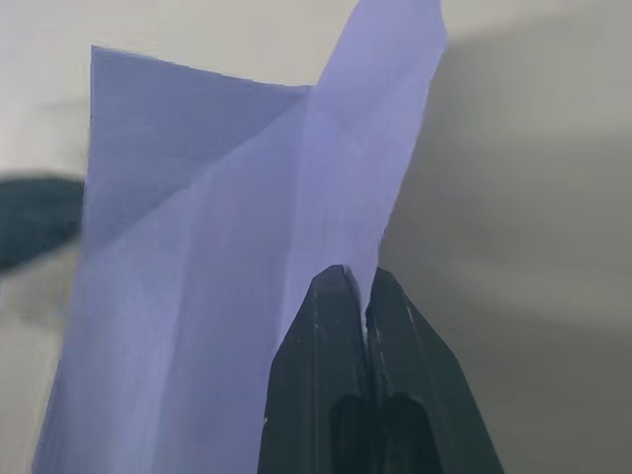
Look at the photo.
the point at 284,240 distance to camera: 5in.
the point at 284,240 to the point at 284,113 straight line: 2in.
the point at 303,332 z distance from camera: 3in.
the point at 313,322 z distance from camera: 3in.
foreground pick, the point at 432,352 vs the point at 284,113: The point at 432,352.
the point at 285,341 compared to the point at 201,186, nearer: The point at 285,341.
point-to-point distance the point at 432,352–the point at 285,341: 1in.
